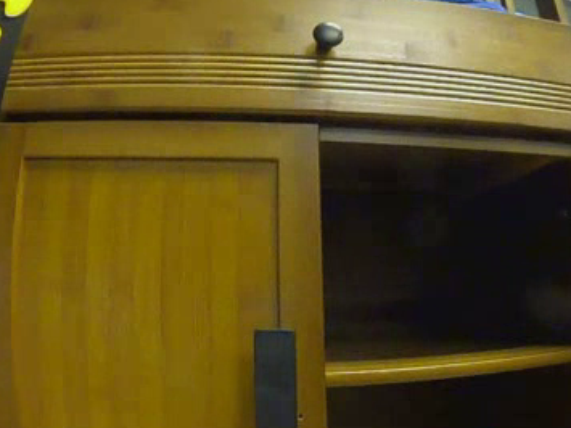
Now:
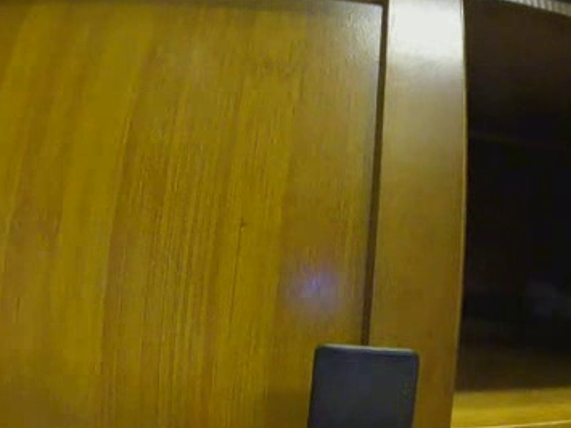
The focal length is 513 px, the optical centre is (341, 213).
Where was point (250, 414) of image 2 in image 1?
[232, 368]
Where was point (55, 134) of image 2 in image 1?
[123, 243]
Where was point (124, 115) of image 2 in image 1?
[156, 232]
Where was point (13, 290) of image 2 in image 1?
[111, 320]
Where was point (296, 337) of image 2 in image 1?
[250, 330]
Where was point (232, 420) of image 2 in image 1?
[224, 372]
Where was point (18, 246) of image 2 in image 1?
[112, 299]
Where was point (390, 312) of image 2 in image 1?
[292, 316]
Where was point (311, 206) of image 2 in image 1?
[250, 269]
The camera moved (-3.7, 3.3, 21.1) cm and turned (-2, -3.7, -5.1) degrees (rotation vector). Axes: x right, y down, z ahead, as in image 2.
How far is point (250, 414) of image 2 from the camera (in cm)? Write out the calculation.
In image 1: (232, 368)
Lens distortion: too large to triangulate
Depth by eye ≈ 17.1 cm
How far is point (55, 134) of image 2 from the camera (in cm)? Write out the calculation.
In image 1: (123, 243)
Lens distortion: too large to triangulate
Depth by eye ≈ 17.1 cm
